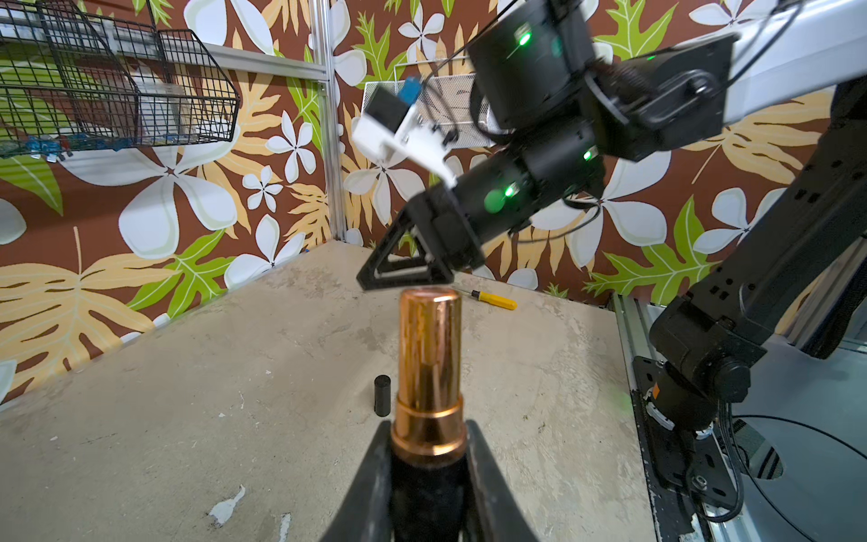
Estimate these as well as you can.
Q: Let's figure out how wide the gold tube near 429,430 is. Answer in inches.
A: 0.6 inches
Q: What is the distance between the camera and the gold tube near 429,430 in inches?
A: 2.8 inches
